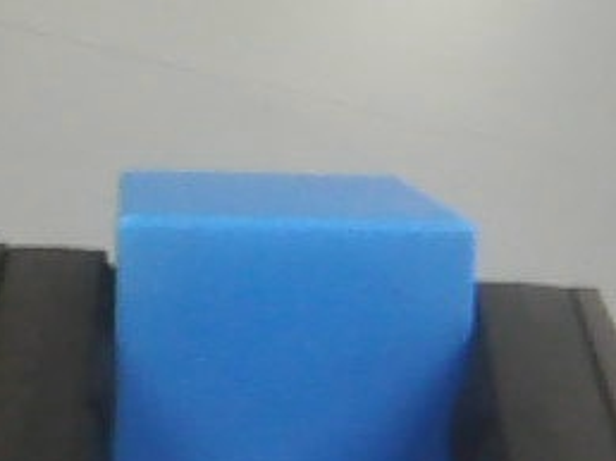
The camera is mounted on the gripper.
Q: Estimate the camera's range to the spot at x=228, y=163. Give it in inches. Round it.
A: 56
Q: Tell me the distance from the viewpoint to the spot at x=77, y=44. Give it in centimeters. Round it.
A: 148
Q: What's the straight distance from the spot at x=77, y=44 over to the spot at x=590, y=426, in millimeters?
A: 1437
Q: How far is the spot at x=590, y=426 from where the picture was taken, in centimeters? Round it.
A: 10
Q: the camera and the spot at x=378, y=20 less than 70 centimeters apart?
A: No.
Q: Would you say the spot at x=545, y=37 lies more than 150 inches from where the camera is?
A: No.
